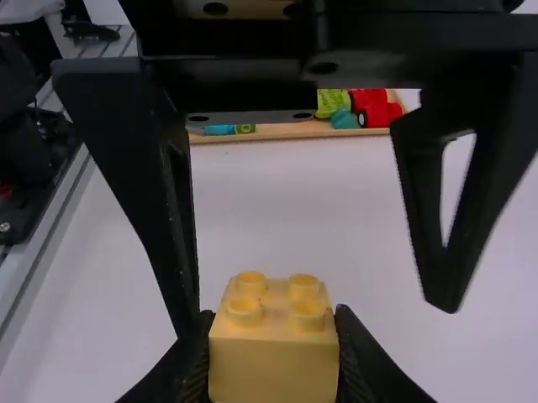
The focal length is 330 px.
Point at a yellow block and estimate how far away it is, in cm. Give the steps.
Position in the image: (273, 337)
Opposite edges: (209, 337), (337, 337)
Apparent span = 337 - 209 = 128 px
True span ≈ 2.9 cm
Depth = focal length * true span / apparent span = 330 * 2.9 / 128 = 7.5 cm
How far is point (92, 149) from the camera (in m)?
0.07
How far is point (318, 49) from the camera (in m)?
0.08
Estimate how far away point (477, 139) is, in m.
0.09
